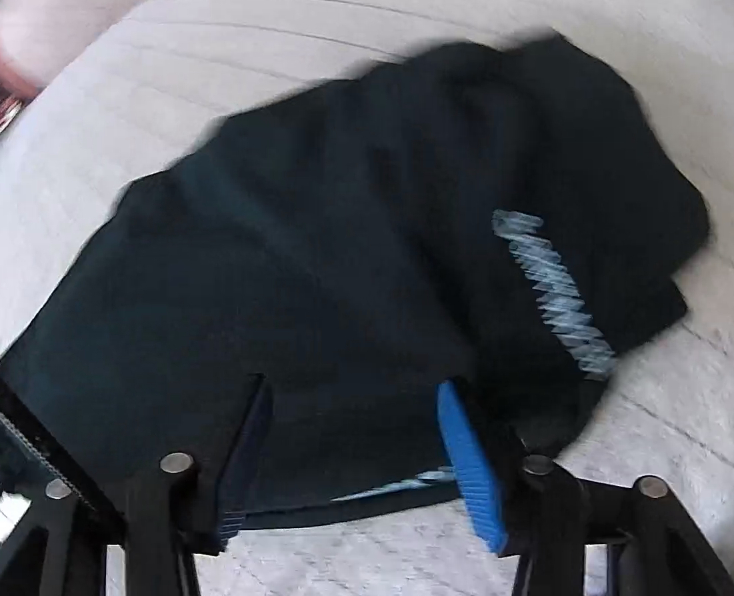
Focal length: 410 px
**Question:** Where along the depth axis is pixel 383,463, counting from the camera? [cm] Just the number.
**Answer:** 15.4

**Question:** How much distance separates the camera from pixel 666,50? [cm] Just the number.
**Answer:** 14.7

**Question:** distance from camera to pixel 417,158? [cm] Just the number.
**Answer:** 16.4

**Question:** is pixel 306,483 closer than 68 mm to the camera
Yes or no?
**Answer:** no

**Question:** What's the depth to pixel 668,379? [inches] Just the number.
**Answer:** 5.1

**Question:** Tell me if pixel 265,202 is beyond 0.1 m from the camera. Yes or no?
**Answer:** yes

